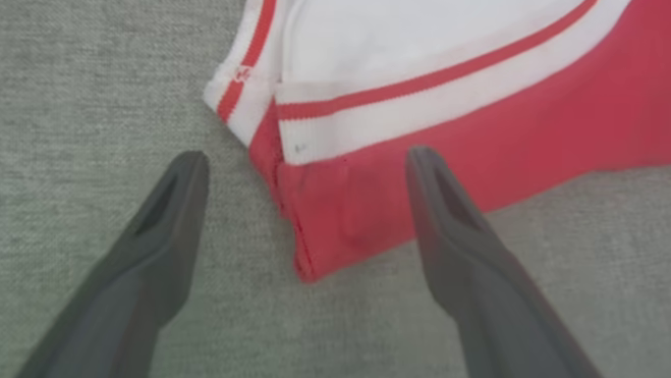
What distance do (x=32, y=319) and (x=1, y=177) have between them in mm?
32

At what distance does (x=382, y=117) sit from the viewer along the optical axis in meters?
0.133

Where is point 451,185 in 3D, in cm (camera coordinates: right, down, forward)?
(2.1, -0.1, 9.2)

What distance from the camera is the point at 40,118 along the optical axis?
115mm

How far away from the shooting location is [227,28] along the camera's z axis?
0.131 meters

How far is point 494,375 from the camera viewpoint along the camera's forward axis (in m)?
0.068

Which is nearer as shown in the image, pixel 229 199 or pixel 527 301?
pixel 527 301

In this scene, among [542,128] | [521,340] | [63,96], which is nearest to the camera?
[521,340]

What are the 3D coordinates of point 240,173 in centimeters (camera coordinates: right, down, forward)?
(-2.4, -0.4, 12.6)

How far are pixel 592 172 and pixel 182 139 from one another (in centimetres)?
12.4

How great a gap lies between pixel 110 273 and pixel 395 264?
0.077 meters

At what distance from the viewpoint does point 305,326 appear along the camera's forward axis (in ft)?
0.411

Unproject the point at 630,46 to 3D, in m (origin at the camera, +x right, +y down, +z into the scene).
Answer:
(0.103, -0.049, 0.168)

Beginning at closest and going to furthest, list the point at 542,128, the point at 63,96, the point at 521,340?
the point at 521,340, the point at 63,96, the point at 542,128

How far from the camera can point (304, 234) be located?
12.3 centimetres

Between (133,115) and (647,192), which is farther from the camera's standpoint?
(647,192)

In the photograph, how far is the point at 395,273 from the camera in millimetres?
134

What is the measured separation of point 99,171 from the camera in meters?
0.116

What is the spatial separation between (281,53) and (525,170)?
7.9 centimetres

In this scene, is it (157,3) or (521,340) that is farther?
(157,3)

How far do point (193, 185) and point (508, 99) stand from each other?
0.095 metres

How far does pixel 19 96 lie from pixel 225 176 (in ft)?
0.169

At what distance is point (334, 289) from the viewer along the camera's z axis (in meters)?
0.129
